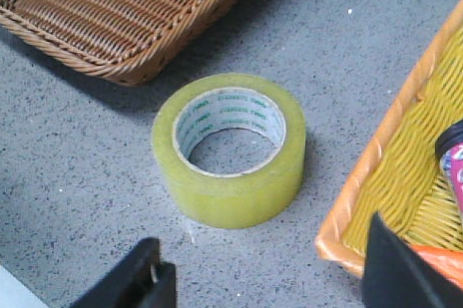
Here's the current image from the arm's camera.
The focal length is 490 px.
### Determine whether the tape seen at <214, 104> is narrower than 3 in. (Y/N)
N

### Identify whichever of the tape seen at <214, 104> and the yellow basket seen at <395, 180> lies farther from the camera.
The farther one is the tape.

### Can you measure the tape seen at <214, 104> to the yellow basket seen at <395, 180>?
Estimated: 5.8 in.

